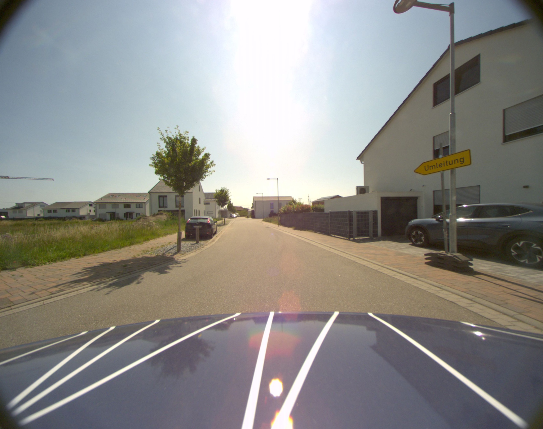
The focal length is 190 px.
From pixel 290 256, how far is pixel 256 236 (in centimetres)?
728

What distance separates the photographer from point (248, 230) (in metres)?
19.1

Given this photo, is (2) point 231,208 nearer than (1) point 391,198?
No

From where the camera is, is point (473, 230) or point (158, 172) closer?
point (473, 230)

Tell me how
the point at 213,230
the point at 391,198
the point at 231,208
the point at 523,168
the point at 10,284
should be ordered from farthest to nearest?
1. the point at 231,208
2. the point at 213,230
3. the point at 391,198
4. the point at 523,168
5. the point at 10,284

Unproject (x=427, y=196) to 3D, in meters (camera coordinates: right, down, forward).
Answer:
(8.42, -1.11, 10.40)

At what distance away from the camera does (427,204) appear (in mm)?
10405

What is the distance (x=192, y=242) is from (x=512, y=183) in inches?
587

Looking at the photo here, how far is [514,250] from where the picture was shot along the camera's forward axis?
15.4ft

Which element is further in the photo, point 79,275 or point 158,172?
point 158,172

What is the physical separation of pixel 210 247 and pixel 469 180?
1268 centimetres

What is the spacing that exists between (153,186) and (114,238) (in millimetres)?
32785

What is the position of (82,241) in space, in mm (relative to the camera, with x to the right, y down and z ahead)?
(-9092, 1172, 9115)

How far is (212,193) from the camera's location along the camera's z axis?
27.7 meters

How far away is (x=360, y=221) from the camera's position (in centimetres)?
976

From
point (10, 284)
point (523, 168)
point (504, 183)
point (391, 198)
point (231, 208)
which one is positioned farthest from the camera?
point (231, 208)

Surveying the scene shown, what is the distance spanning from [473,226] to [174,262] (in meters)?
9.68

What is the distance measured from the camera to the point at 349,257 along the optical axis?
660 centimetres

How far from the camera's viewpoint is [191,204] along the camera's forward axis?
37.5 meters

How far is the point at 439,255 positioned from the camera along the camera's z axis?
632 centimetres

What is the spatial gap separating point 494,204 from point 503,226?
4.20 m

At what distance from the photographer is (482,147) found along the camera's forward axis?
8037mm

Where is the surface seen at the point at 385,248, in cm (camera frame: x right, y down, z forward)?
(462, 129, 777)
